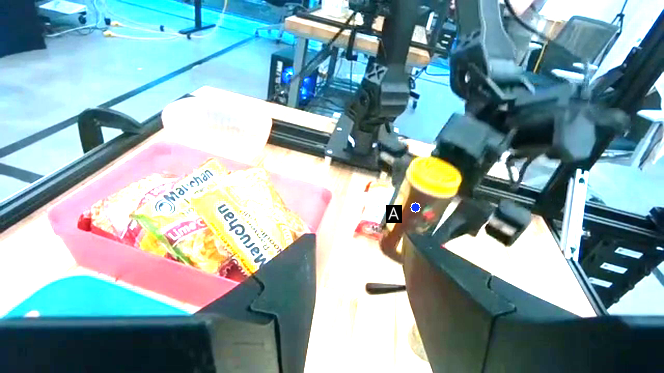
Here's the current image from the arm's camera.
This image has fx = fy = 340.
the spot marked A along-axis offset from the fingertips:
19.5 cm
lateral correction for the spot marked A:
right
